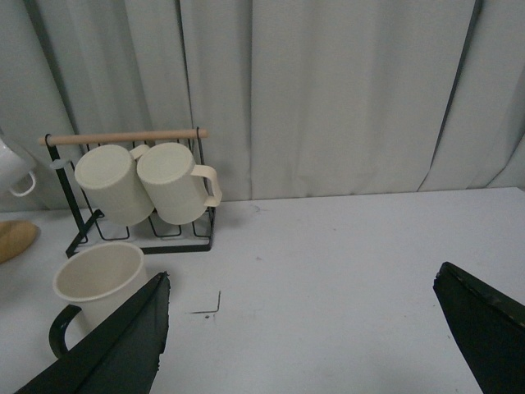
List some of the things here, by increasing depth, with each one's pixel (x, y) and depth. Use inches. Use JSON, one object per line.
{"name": "white mug", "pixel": [98, 280], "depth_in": 16.0}
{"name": "white mug", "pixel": [107, 174], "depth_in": 16.5}
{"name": "white mug", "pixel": [169, 172], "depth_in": 16.6}
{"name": "wooden object", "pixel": [53, 140], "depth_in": 18.5}
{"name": "white mug", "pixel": [15, 162], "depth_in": 18.8}
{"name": "gray curtain", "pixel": [305, 98], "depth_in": 20.5}
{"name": "black wire dish rack", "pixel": [161, 237], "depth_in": 21.3}
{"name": "wooden object", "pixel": [15, 236], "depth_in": 21.8}

